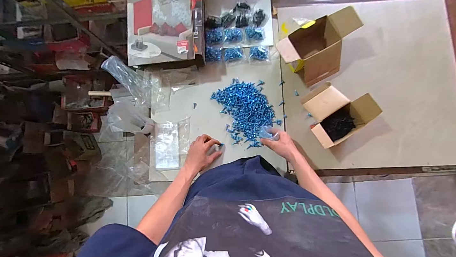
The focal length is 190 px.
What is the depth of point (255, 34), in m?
0.686
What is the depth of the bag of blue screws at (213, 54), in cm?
69.2
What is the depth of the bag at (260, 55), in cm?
69.4
